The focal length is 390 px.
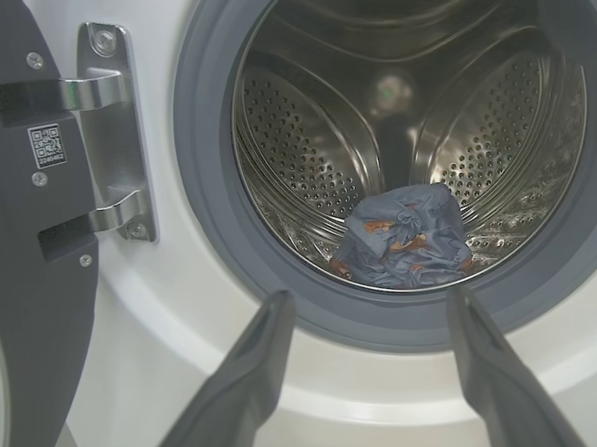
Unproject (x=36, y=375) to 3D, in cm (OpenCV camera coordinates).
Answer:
(-12.7, 7.5, 21.0)

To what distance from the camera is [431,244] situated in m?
0.402

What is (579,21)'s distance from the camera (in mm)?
223

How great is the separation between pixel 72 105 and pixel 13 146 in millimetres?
44

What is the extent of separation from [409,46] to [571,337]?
0.425 m

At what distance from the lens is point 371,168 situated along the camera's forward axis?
62.6 centimetres

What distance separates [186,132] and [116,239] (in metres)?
0.103

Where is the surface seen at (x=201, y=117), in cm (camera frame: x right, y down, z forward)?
(-5.9, -6.6, 26.7)

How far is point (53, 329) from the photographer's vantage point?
22.4 centimetres

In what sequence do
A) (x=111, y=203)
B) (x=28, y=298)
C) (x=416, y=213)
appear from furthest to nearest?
(x=416, y=213) → (x=111, y=203) → (x=28, y=298)

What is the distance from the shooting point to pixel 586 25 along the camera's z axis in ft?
0.720

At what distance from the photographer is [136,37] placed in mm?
251

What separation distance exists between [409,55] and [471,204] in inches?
10.14

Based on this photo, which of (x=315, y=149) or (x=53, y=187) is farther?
(x=315, y=149)

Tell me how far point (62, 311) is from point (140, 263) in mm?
94

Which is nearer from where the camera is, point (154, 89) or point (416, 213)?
point (154, 89)

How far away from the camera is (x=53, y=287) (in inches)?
8.87

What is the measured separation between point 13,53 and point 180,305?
7.89 inches

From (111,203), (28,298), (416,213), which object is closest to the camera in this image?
(28,298)

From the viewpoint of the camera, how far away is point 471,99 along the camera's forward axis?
0.554 m

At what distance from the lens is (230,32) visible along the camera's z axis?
0.791 feet

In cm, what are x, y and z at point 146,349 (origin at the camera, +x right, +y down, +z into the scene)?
(-11.9, 10.1, 33.2)

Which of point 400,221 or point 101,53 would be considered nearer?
point 101,53
